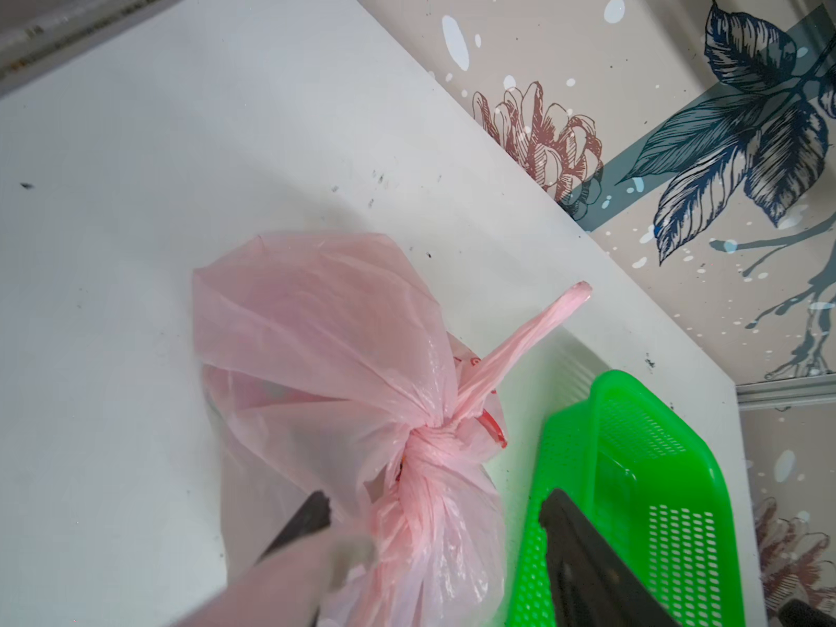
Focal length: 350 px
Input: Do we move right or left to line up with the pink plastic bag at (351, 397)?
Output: Left
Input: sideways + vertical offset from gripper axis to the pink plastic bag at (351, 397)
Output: Left by 4.1 centimetres, down by 2.7 centimetres
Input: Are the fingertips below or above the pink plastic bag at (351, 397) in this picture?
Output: Below
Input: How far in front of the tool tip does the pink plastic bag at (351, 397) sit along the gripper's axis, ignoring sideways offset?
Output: 7.3 centimetres
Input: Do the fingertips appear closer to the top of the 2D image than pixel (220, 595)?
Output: Yes
